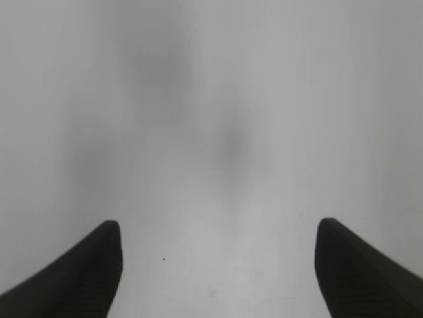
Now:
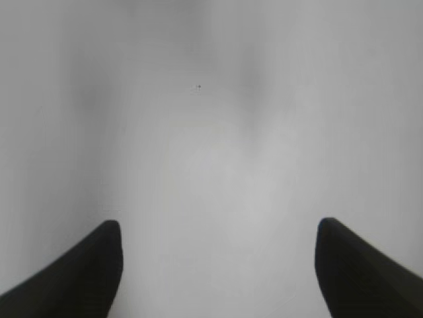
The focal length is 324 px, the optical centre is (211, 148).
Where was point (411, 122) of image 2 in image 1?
hidden
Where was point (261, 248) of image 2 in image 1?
out of view
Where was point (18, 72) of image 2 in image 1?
out of view
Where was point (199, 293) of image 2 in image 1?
out of view
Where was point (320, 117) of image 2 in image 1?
[283, 275]
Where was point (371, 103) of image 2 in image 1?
hidden
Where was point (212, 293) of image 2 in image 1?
out of view
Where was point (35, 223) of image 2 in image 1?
out of view
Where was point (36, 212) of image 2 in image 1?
out of view
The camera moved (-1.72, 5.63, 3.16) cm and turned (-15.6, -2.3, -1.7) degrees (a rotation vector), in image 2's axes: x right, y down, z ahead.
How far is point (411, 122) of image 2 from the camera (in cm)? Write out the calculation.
Same point in image 1: hidden, so can't triangulate
Estimated depth ≈ 26.4 cm
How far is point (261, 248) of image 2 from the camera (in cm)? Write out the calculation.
Same point in image 1: out of view, so can't triangulate
Estimated depth ≈ 29.7 cm
